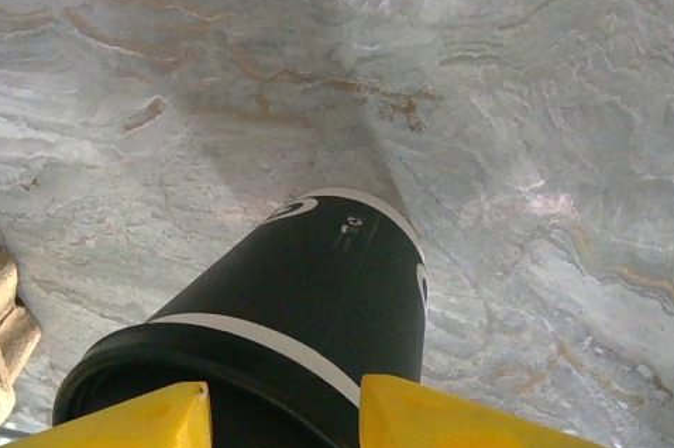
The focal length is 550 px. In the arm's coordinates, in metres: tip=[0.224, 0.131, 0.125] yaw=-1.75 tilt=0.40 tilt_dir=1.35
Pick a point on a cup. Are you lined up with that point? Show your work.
Cup: at (306, 295)
Where the gripper would land: (410, 171)
Error right in the picture: about -0.010 m
Error up in the picture: about -0.006 m
Picture right, in the arm's axes = (cos(yaw), sin(yaw)) = (cos(-1.75), sin(-1.75)) = (-0.178, -0.984)
Picture up, in the arm's axes = (-sin(yaw), cos(yaw)) = (0.984, -0.178)
Move = error right * picture right + error up * picture up = -0.010 * (-0.178, -0.984) + (-0.006) * (0.984, -0.178) = (-0.004, 0.011) m
Target = tip + move = (0.224, 0.131) + (-0.004, 0.011) = (0.220, 0.142) m
Distance to move = sqrt((-0.004)^2 + 0.011^2) = 0.012 m
Lined up (within 0.02 m)? 0.012 < 0.02, so yes
